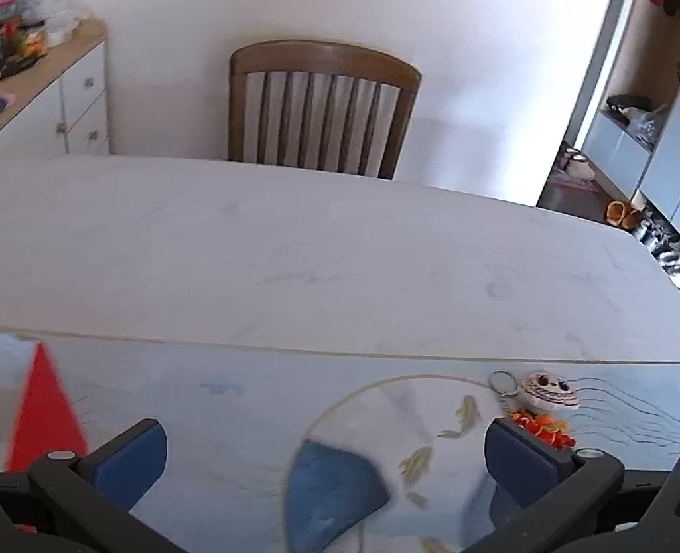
Query: In this picture, how far from the camera is the mat at (226,447) in centimeters? Format: JSON
Result: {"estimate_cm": 32.1}
Query: Checking: how far is the surface at (463,69) from my camera right now in centimeters? Format: JSON
Result: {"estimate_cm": 121.4}
Query: So how far away from us is the surface at (211,104) in this picture in centimeters? Format: JSON
Result: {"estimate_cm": 119.6}
